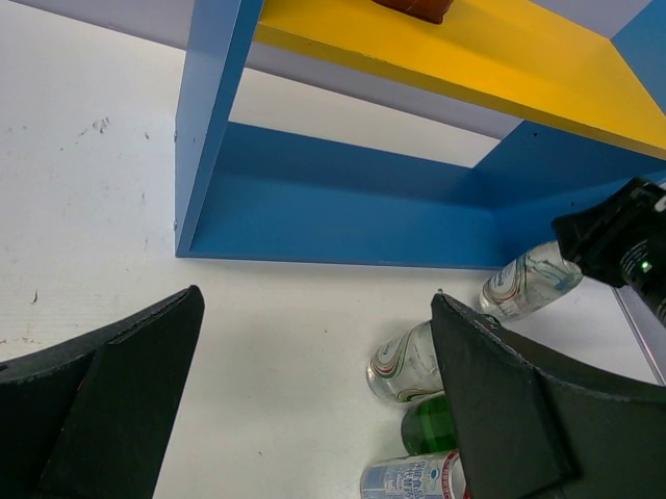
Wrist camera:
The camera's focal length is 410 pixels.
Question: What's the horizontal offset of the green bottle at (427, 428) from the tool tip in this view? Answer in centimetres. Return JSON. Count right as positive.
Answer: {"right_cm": 10.0}

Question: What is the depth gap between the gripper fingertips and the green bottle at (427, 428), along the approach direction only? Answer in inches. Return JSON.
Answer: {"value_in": 1.6}

